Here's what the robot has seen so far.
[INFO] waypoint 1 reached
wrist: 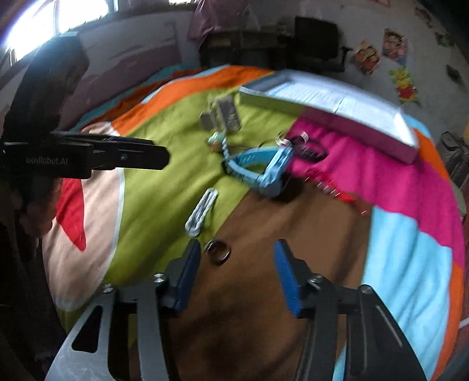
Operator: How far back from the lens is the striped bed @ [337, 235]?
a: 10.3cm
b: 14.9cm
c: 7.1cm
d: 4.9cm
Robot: b: 14.9cm
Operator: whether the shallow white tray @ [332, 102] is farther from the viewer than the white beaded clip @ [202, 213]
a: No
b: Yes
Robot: b: Yes
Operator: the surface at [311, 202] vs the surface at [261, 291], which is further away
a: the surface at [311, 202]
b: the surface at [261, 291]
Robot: a: the surface at [311, 202]
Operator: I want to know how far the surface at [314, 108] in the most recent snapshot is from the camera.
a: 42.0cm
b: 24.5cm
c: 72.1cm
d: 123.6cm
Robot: b: 24.5cm
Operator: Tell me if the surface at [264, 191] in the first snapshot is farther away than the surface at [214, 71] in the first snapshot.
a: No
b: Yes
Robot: a: No
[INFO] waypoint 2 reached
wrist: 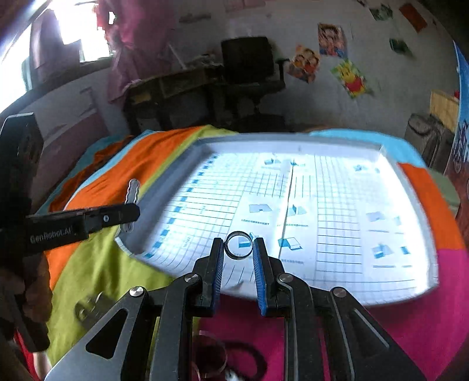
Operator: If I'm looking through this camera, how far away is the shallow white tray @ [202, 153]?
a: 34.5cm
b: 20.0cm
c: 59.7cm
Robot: a: 34.5cm
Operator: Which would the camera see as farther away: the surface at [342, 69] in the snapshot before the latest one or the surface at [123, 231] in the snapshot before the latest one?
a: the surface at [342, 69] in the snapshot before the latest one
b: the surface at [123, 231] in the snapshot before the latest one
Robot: a: the surface at [342, 69] in the snapshot before the latest one
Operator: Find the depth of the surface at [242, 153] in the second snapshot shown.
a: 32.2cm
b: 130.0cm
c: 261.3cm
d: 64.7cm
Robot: a: 32.2cm
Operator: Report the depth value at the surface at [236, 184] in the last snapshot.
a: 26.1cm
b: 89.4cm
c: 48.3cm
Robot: a: 26.1cm
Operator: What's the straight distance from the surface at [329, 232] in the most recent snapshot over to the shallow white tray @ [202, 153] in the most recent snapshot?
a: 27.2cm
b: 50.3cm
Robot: a: 27.2cm
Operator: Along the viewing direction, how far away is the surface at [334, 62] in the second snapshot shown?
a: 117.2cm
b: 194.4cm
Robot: a: 117.2cm
